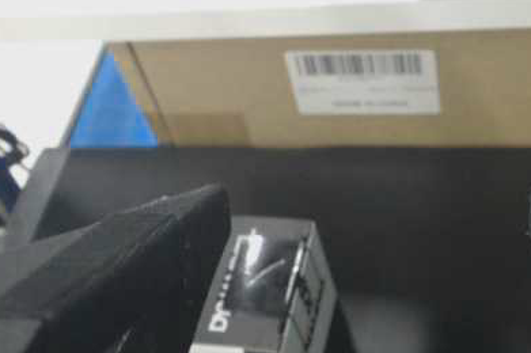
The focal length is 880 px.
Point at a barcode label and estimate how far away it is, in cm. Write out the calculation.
Location: (363, 82)
Opposite edges: (289, 82), (437, 82)
Apparent size = 437 − 289 = 148 px
Real size ≈ 7.0 cm
Distance = focal length × real size ÷ apparent size = 880 × 7.0 ÷ 148 = 41.6 cm
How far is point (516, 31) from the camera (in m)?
0.38
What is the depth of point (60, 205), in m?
0.44
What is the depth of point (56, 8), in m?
0.37
